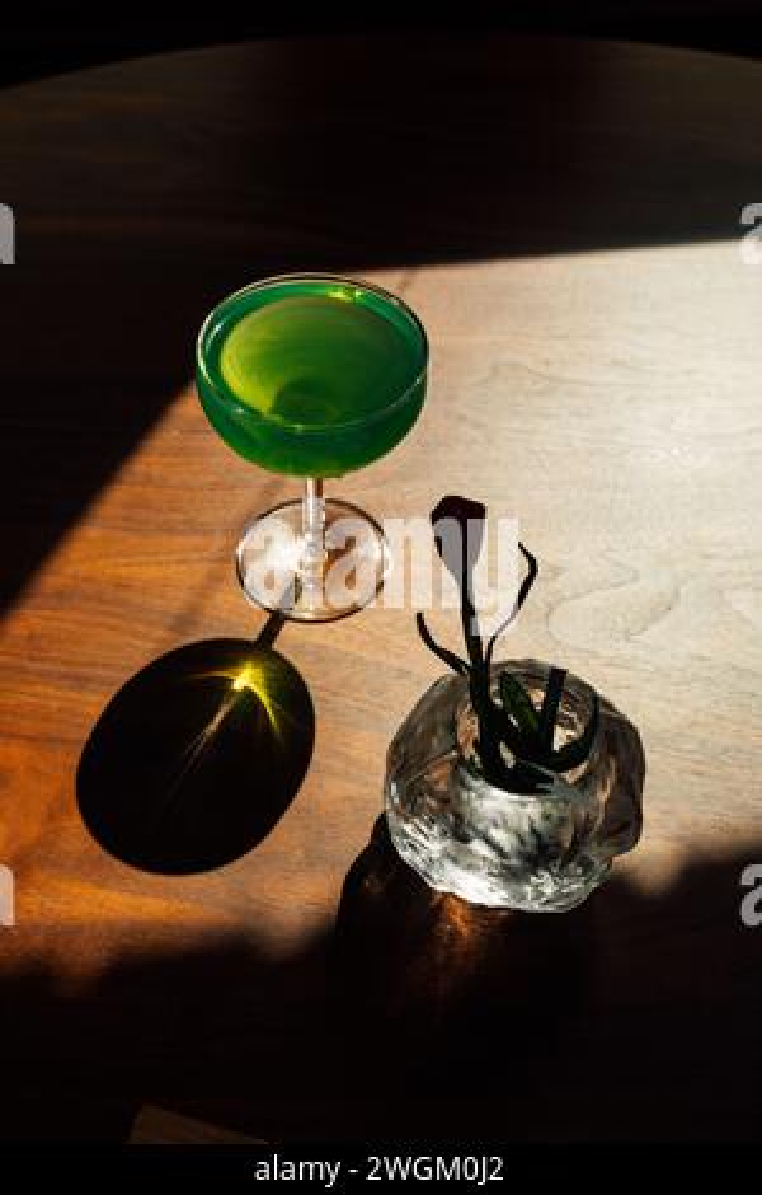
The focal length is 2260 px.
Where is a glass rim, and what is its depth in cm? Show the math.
Pixel: (293, 423)
Edges: (196, 354), (427, 349)
Span in pixels = sqrt((427 - 196)**2 + (354 - 349)**2) = 231 px
Actual span ~ 9.4 cm
Depth = focal length * actual span / span in pixels = 2260 * 9.4 / 231 = 92.0 cm
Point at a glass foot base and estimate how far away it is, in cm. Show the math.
Pixel: (313, 563)
Edges: (237, 565), (387, 558)
Span in pixels = sqrt((387 - 237)**2 + (565 - 558)**2) = 150 px
Actual span ~ 6.6 cm
Depth = focal length * actual span / span in pixels = 2260 * 6.6 / 150 = 99.4 cm
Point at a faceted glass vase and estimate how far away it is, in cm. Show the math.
Pixel: (509, 822)
Edges: (387, 789), (638, 814)
Span in pixels = sqrt((638 - 387)**2 + (814 - 789)**2) = 252 px
Actual span ~ 9.6 cm
Depth = focal length * actual span / span in pixels = 2260 * 9.6 / 252 = 86.1 cm
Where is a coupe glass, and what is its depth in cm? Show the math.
Pixel: (313, 425)
Edges: (311, 275), (313, 621)
Span in pixels = sqrt((313 - 311)**2 + (621 - 275)**2) = 346 px
Actual span ~ 14.7 cm
Depth = focal length * actual span / span in pixels = 2260 * 14.7 / 346 = 96.0 cm
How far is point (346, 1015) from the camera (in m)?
0.862
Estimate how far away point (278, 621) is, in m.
0.964
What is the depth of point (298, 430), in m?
0.902
